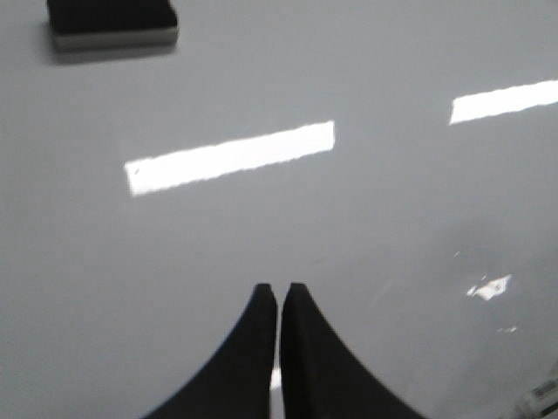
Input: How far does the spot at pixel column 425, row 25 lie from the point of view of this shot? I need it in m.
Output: 0.51 m, roughly.
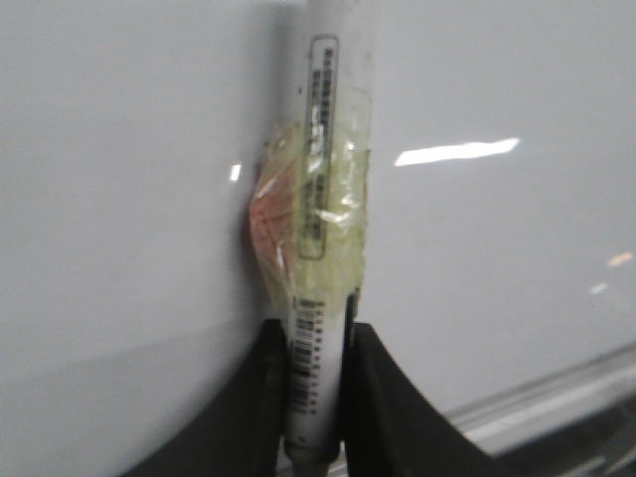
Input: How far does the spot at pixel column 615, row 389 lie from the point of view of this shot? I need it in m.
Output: 0.18 m, roughly.
